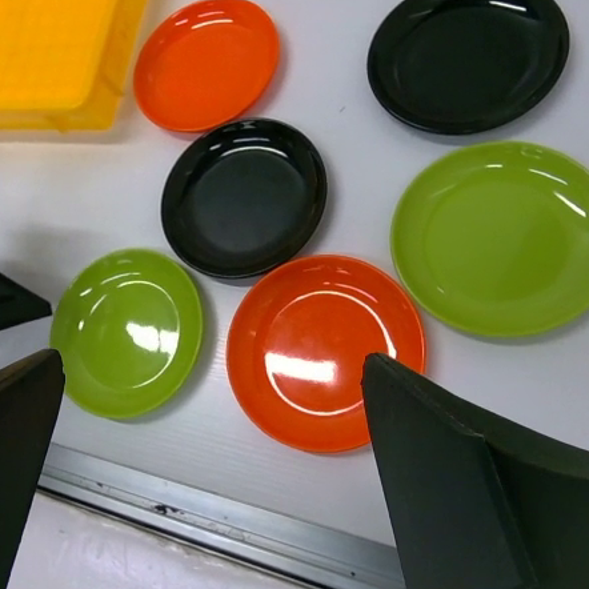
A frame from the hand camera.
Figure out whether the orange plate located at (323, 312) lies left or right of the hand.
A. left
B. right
B
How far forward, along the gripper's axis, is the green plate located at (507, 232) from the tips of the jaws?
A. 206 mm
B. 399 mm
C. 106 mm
A
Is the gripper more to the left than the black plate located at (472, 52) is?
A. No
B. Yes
B
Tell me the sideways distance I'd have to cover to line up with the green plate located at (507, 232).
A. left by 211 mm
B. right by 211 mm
B
